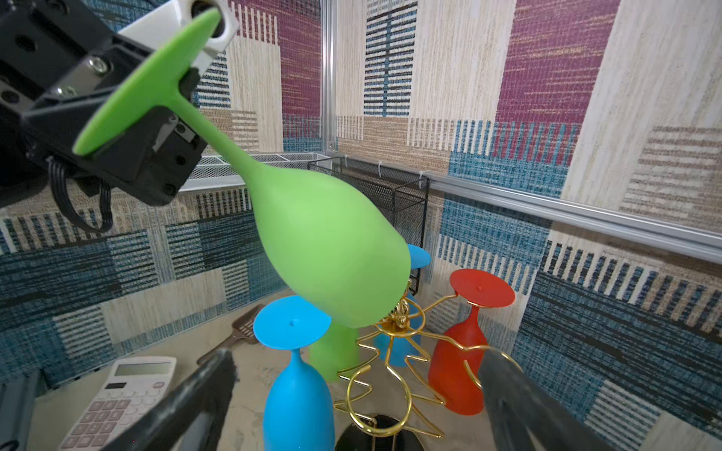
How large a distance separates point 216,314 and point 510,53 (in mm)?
928

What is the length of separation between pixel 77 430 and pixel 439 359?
0.60 meters

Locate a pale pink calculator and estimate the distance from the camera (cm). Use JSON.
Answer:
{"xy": [121, 394], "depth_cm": 46.8}

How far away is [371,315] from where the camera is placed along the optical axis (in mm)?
162

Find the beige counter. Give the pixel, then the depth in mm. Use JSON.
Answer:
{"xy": [250, 410], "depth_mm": 476}

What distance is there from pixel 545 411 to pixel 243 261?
81.3cm

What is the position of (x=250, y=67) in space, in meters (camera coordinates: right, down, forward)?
(-0.270, -0.369, 0.644)

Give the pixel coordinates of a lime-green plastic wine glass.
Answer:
[324,250]

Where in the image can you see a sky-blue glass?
[299,402]

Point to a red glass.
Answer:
(461, 367)

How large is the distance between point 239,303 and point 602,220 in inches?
34.83

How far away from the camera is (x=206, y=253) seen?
0.70 m

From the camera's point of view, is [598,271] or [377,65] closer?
[598,271]

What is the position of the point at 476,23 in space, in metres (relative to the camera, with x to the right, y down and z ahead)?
(0.221, -0.346, 0.470)

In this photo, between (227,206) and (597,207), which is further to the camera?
(227,206)

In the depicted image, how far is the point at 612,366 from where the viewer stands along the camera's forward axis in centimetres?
44.0

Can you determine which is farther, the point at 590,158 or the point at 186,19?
the point at 590,158

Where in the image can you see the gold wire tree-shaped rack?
[390, 375]

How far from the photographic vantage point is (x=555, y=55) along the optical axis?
402 mm

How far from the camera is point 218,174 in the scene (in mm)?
621

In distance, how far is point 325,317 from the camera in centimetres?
25.9

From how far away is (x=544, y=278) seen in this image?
492 millimetres

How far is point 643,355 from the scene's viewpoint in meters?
0.41
